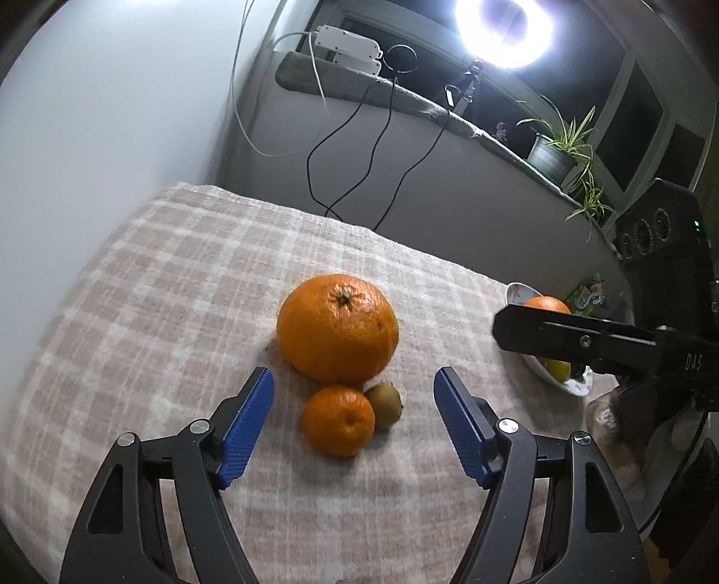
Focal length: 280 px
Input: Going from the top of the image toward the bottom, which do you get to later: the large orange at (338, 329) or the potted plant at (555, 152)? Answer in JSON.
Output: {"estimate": "the large orange"}
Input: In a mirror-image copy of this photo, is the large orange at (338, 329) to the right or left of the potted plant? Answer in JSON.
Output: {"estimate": "right"}
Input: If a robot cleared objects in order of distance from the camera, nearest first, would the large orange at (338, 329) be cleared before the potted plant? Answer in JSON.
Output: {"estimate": "yes"}
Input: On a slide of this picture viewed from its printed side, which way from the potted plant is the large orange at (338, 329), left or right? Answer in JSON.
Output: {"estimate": "left"}
